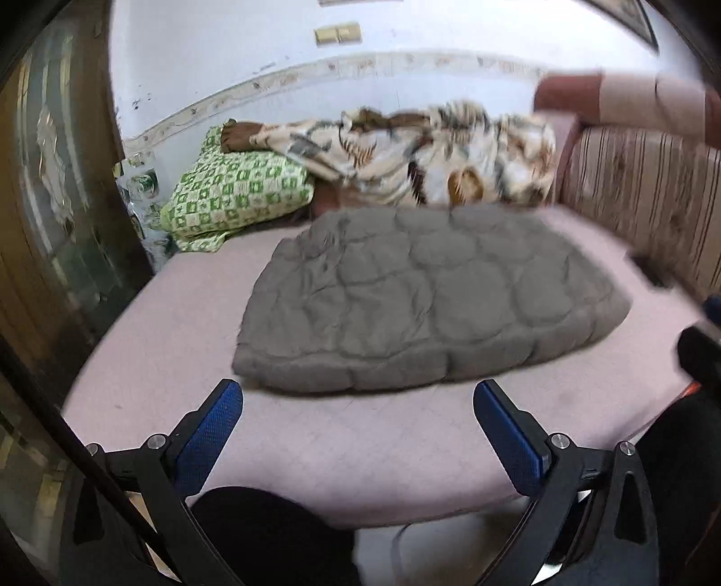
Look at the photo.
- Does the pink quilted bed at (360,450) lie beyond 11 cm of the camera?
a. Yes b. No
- a. Yes
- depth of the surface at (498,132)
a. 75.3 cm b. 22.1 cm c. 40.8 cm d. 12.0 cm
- a. 75.3 cm
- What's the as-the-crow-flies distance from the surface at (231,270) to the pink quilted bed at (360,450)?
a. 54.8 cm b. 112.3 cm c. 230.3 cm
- a. 54.8 cm
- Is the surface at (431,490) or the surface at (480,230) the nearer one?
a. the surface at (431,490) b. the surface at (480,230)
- a. the surface at (431,490)
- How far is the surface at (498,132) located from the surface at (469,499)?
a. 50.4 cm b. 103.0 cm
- b. 103.0 cm
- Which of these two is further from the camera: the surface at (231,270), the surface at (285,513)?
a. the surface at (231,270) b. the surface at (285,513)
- a. the surface at (231,270)
